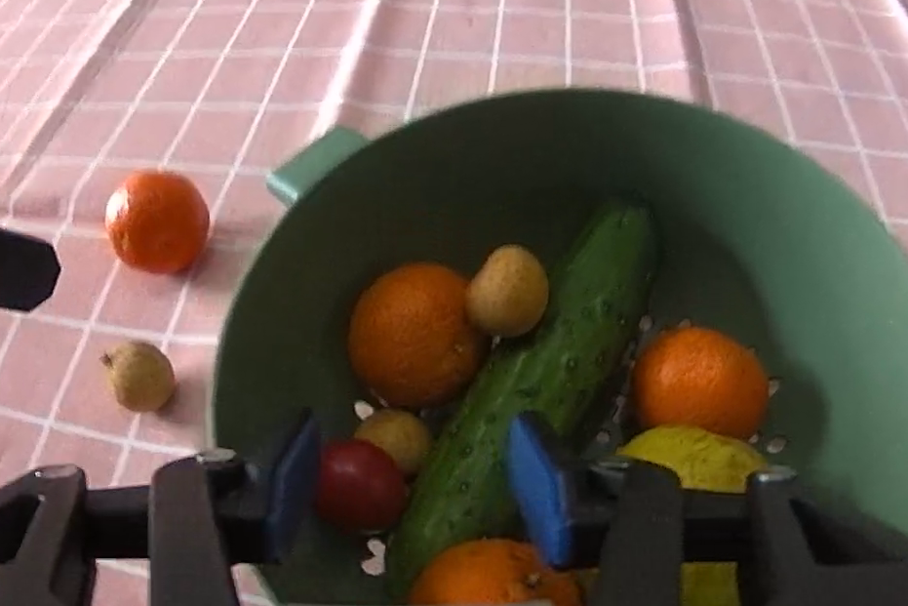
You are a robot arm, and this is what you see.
Split the photo with one vertical cut so the small brown fruit near x=143, y=381 and the tomato near x=360, y=496 land in different parts: is the small brown fruit near x=143, y=381 in the right or left part?
=> left
Of the tomato near x=360, y=496 and the small brown fruit near x=143, y=381, how many sit further right in the photo than the small brown fruit near x=143, y=381: none or one?
=> one
Sliding the green bowl near x=777, y=258 straight sideways out of the frame, which way is the shorter trip, right or left?
=> right
